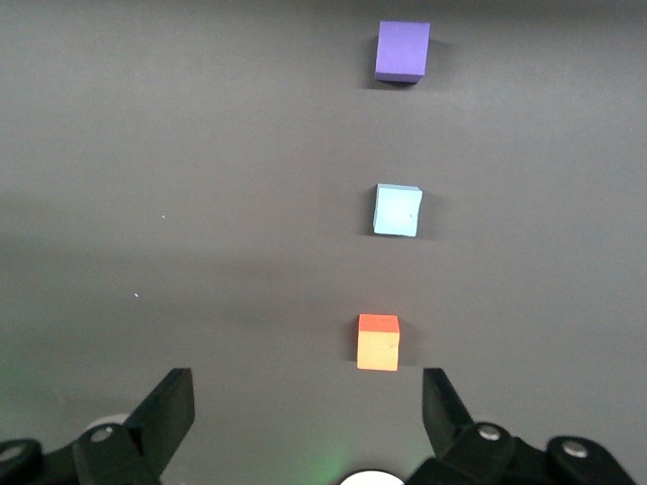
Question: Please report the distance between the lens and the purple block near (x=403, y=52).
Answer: 48.2 centimetres

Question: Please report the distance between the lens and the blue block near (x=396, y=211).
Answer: 54.5 centimetres

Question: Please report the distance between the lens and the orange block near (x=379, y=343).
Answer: 57.6 centimetres

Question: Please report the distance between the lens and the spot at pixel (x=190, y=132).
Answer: 59.1 centimetres

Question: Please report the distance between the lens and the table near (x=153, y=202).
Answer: 62.3 centimetres

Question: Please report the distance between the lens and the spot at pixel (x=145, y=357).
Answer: 69.0 centimetres

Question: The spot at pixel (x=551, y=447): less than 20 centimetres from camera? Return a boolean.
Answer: true

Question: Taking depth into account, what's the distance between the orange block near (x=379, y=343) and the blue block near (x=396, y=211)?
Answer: 19.4 centimetres

